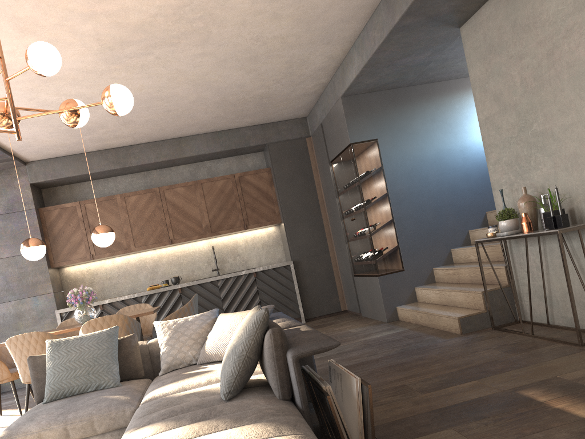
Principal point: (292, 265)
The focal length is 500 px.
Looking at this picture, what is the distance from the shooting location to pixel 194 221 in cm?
753

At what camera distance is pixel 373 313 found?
6517 mm

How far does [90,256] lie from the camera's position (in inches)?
285

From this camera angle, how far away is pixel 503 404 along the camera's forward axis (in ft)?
8.93

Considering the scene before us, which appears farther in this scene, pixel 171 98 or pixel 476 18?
pixel 171 98

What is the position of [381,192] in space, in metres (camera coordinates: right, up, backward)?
(1.08, 0.88, -6.08)

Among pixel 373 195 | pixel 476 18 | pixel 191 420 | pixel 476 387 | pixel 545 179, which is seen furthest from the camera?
pixel 373 195

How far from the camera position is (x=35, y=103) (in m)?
5.09

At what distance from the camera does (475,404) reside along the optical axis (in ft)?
9.18

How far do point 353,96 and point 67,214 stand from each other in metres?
4.33

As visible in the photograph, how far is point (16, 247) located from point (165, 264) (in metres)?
2.05

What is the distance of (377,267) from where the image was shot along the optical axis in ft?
19.9

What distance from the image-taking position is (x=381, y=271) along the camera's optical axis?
6062 mm

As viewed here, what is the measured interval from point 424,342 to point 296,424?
2.82m

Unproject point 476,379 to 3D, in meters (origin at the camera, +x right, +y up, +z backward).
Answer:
(1.18, -0.73, -3.23)

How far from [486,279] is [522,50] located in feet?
7.03

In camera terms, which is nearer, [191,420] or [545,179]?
[191,420]

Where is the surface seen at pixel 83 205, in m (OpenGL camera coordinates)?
(-3.01, 0.87, -7.26)

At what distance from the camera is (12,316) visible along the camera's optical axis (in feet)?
22.8

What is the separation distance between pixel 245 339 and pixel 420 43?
368 centimetres

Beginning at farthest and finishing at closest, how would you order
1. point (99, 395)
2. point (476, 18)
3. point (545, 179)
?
point (476, 18) → point (545, 179) → point (99, 395)

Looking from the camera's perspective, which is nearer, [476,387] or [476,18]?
[476,387]

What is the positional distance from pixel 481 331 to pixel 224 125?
4.61 metres
